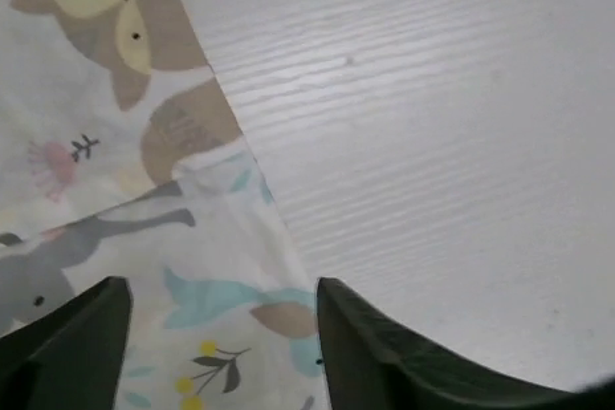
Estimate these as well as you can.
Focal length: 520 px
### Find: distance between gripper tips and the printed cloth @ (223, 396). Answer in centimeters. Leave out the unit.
8.1

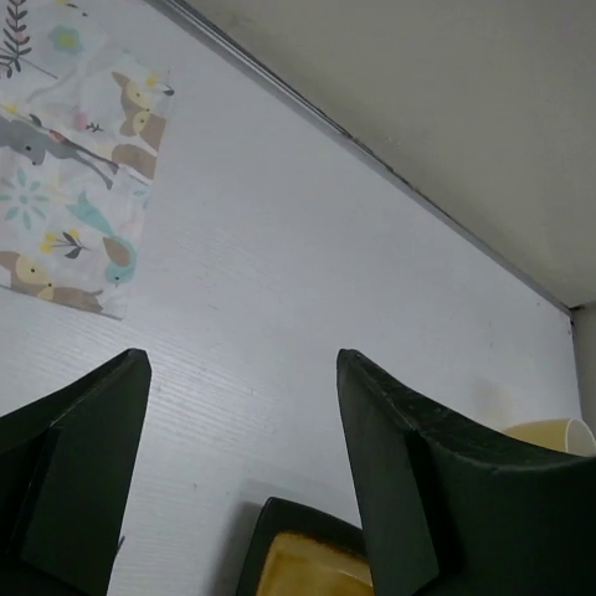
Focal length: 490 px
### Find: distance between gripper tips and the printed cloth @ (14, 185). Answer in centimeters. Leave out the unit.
28.0

